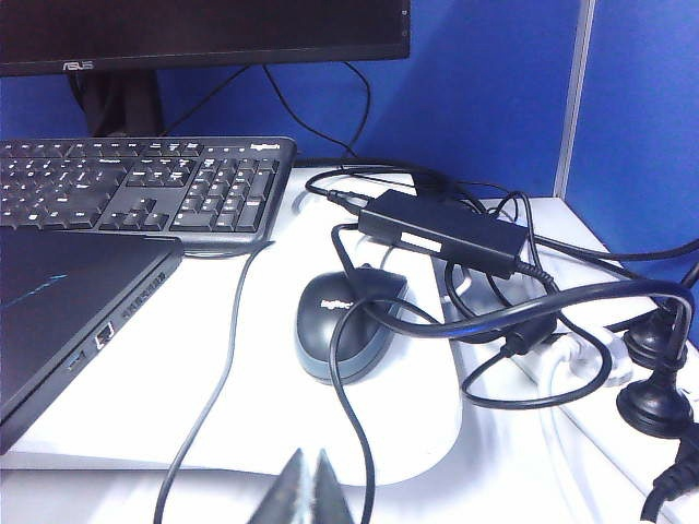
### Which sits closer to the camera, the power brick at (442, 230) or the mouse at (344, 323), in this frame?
The mouse sits closer.

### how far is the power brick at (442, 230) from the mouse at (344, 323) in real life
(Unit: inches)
Just about 6.4 in.

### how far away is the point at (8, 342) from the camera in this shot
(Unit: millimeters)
Maybe 284 mm.

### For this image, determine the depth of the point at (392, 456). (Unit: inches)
9.1 in from the camera.

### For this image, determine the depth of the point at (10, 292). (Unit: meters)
Roughly 0.335 m.

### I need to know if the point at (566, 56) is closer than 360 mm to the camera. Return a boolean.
false

